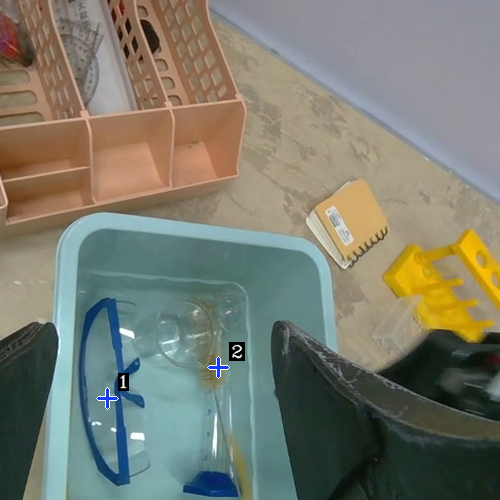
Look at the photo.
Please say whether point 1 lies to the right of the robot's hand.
No.
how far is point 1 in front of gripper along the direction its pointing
Approx. 96 millimetres.
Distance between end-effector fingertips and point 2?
Approx. 294 millimetres.
